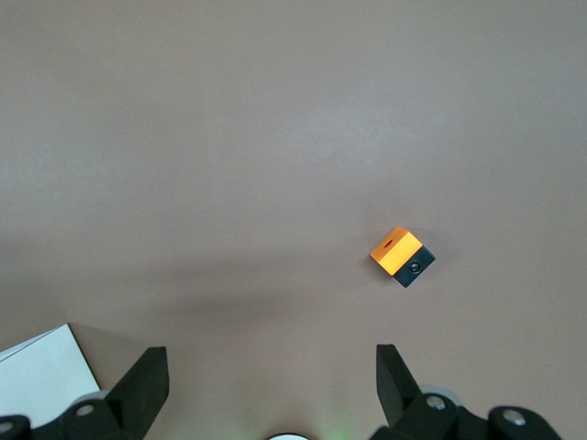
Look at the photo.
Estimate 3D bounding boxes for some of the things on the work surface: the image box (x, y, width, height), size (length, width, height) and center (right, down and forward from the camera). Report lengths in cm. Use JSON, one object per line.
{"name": "orange and black block", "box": [371, 227, 65, 60], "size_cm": [7.4, 6.8, 7.4], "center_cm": [18.0, 5.8, 60.5]}

